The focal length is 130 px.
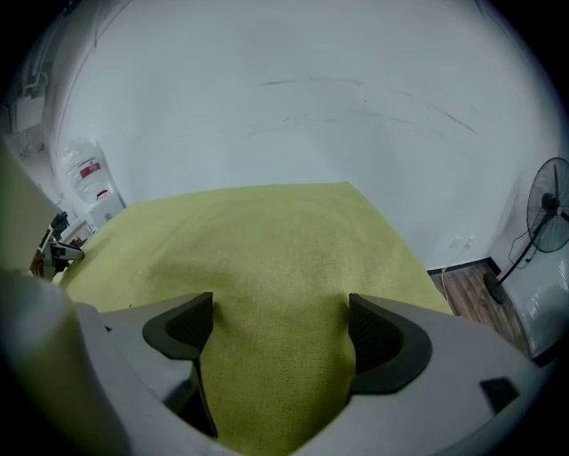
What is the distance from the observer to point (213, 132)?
0.410m

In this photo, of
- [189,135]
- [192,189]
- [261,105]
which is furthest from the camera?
[192,189]

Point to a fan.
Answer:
(547, 218)

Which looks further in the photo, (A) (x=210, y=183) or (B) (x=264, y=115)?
(A) (x=210, y=183)

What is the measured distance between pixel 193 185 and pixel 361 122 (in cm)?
73.0

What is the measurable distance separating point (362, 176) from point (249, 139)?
1.446ft

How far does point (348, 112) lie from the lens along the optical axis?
0.335m

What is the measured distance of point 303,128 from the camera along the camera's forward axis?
1.270 feet

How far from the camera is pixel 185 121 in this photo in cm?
38.0

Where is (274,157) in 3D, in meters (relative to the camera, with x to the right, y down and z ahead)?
(-0.033, -0.258, 0.453)

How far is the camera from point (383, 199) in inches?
19.12

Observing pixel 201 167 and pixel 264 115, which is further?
pixel 201 167

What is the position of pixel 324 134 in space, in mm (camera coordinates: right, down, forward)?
(140, -319, 389)

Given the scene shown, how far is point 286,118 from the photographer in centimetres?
37.4

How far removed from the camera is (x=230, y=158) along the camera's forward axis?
468 mm

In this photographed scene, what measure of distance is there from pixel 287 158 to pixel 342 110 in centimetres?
25.0

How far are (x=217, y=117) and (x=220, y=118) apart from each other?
1.7 centimetres

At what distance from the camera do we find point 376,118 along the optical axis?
32.8cm
